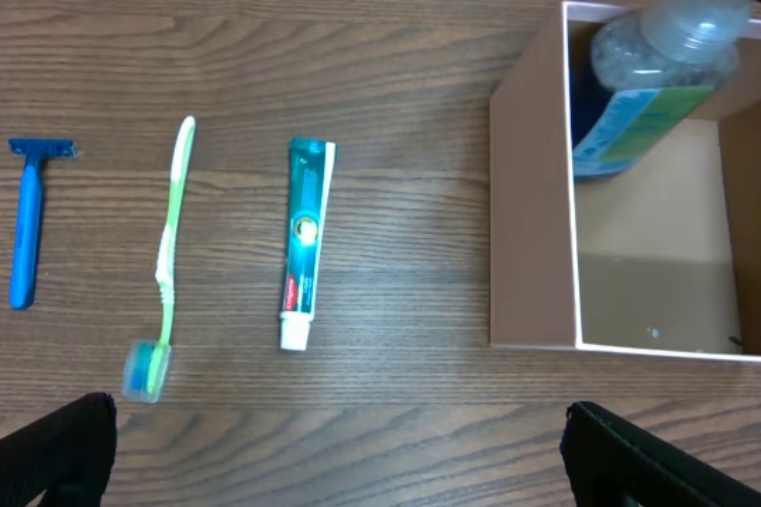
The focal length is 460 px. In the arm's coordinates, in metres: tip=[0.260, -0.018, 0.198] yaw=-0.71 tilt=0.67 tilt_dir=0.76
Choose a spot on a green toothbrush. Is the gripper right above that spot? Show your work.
Green toothbrush: at (151, 352)
Going straight down, the gripper lands at: (314, 372)
Offset right in the image ~ -0.101 m
Offset up in the image ~ 0.011 m
Image right, in the arm's axes = (cos(yaw), sin(yaw)) = (cos(-0.71), sin(-0.71)) = (0.758, -0.652)
Image up, in the arm's axes = (-sin(yaw), cos(yaw)) = (0.652, 0.758)
Move = offset right * image right + offset up * image up = -0.101 * (0.758, -0.652) + 0.011 * (0.652, 0.758) = (-0.069, 0.074) m
Goal = tip + move = (0.260, -0.018) + (-0.069, 0.074) = (0.191, 0.056) m
Distance to move = sqrt((-0.069)**2 + 0.074**2) = 0.101 m
Lined up (within 0.02 m)? 0.101 >= 0.02, so no
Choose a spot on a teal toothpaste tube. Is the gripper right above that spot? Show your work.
Teal toothpaste tube: at (310, 154)
Going straight down, the gripper lands at: (314, 372)
Offset right in the image ~ -0.007 m
Offset up in the image ~ 0.147 m
Image right, in the arm's axes = (cos(yaw), sin(yaw)) = (cos(-0.71), sin(-0.71)) = (0.758, -0.652)
Image up, in the arm's axes = (-sin(yaw), cos(yaw)) = (0.652, 0.758)
Move = offset right * image right + offset up * image up = -0.007 * (0.758, -0.652) + 0.147 * (0.652, 0.758) = (0.091, 0.116) m
Goal = tip + move = (0.260, -0.018) + (0.091, 0.116) = (0.351, 0.098) m
Distance to move = sqrt(0.091**2 + 0.116**2) = 0.147 m
Lined up (within 0.02 m)? 0.147 >= 0.02, so no
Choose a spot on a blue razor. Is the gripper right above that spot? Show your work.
Blue razor: at (38, 149)
Going straight down, the gripper lands at: (314, 372)
Offset right in the image ~ -0.186 m
Offset up in the image ~ 0.142 m
Image right, in the arm's axes = (cos(yaw), sin(yaw)) = (cos(-0.71), sin(-0.71)) = (0.758, -0.652)
Image up, in the arm's axes = (-sin(yaw), cos(yaw)) = (0.652, 0.758)
Move = offset right * image right + offset up * image up = -0.186 * (0.758, -0.652) + 0.142 * (0.652, 0.758) = (-0.048, 0.229) m
Goal = tip + move = (0.260, -0.018) + (-0.048, 0.229) = (0.212, 0.211) m
Distance to move = sqrt((-0.048)**2 + 0.229**2) = 0.234 m
Lined up (within 0.02 m)? 0.234 >= 0.02, so no
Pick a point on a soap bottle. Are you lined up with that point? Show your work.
Soap bottle: at (665, 57)
Going straight down, the gripper lands at: (314, 372)
Offset right in the image ~ 0.166 m
Offset up in the image ~ 0.157 m
Image right, in the arm's axes = (cos(yaw), sin(yaw)) = (cos(-0.71), sin(-0.71)) = (0.758, -0.652)
Image up, in the arm's axes = (-sin(yaw), cos(yaw)) = (0.652, 0.758)
Move = offset right * image right + offset up * image up = 0.166 * (0.758, -0.652) + 0.157 * (0.652, 0.758) = (0.228, 0.011) m
Goal = tip + move = (0.260, -0.018) + (0.228, 0.011) = (0.488, -0.007) m
Distance to move = sqrt(0.228**2 + 0.011**2) = 0.228 m
Lined up (within 0.02 m)? 0.228 >= 0.02, so no
